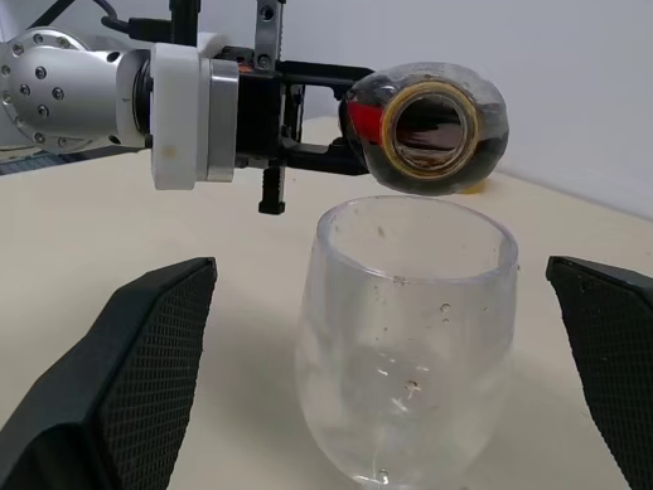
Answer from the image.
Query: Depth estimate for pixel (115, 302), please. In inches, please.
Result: 3.0
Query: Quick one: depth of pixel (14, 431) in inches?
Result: 2.3
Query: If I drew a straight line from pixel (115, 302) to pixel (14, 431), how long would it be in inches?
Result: 0.9
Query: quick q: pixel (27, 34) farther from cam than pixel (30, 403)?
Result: Yes
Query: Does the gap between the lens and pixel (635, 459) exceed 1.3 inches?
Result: Yes
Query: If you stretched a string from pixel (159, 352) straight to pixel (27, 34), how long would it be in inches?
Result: 8.8
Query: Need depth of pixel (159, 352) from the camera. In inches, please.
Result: 2.9
